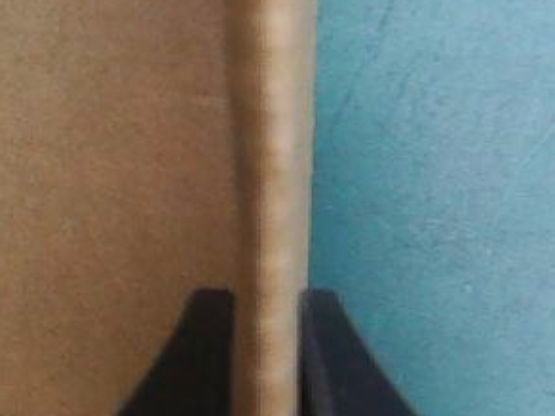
How far does the surface at 422,114 sit from the surface at 202,356 in cm? Round it. Answer in a sentence. In the real scene, the surface at 202,356 and the surface at 422,114 are separated by 29 cm, point to point.
Along the viewing direction, how far away is the surface at 371,365 in cm? Round it. Answer in a sentence. Measured from the camera, the surface at 371,365 is 10 cm away.
How much distance separates the camera from the surface at 202,356 in cm? Round it. Answer in a sentence. The camera sees the surface at 202,356 at a depth of 10 cm.
The surface at 495,359 is how far from the surface at 362,310 in cm? Round it. Answer in a sentence. As the crow flies, the surface at 362,310 to the surface at 495,359 is 5 cm.
